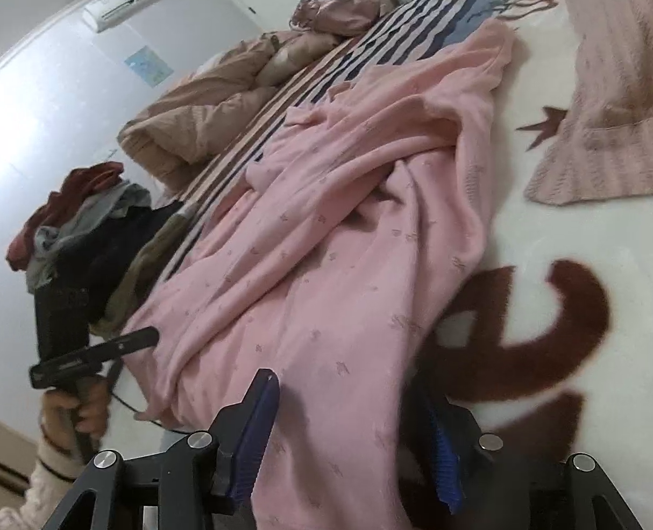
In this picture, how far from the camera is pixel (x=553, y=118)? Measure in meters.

0.142 m.

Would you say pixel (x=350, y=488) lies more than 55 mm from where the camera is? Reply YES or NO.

YES.

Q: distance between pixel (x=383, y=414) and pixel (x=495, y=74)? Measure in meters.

0.241 m.

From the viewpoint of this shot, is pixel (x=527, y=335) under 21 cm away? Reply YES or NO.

YES.

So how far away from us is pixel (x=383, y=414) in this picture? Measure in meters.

0.092 m.

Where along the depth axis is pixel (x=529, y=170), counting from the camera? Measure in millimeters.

131 mm.

